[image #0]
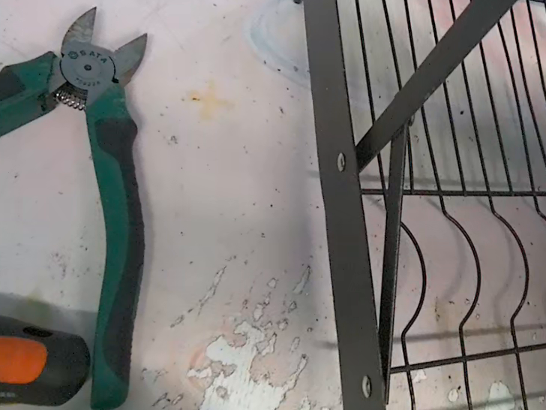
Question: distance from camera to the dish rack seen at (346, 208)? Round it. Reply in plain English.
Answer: Approximately 23 centimeters.

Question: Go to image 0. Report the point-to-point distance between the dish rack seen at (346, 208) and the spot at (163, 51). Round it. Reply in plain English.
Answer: approx 14 centimeters

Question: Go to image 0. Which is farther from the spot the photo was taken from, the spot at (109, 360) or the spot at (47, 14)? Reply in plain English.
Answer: The spot at (47, 14), it's more distant.

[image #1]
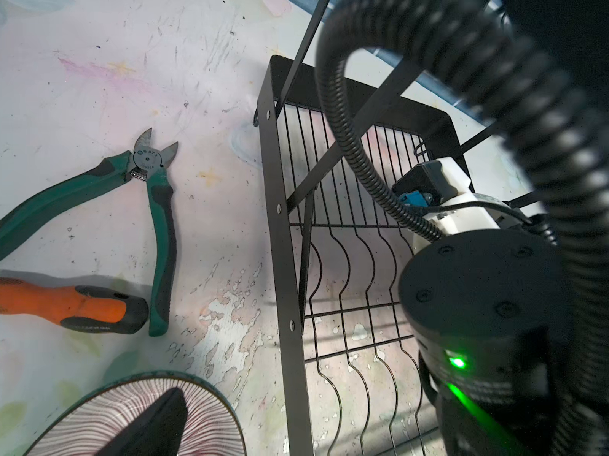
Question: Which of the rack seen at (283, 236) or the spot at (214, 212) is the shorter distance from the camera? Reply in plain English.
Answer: Pretty sure it's the rack seen at (283, 236).

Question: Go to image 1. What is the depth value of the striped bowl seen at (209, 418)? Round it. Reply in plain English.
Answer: Looks like 17 centimeters.

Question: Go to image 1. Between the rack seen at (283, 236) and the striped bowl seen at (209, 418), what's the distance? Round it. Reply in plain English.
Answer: About 13 centimeters, straight-line.

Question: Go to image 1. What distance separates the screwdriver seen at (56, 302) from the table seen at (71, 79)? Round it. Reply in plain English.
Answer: approx 20 centimeters

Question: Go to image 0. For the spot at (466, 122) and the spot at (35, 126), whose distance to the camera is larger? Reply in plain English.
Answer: The spot at (466, 122) is the farther one.

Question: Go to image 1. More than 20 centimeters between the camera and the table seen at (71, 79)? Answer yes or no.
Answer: yes

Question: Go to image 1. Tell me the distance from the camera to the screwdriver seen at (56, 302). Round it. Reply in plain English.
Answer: The screwdriver seen at (56, 302) sits about 17 centimeters away.

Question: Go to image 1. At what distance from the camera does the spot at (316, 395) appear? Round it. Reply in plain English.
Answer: Somewhere near 24 centimeters.

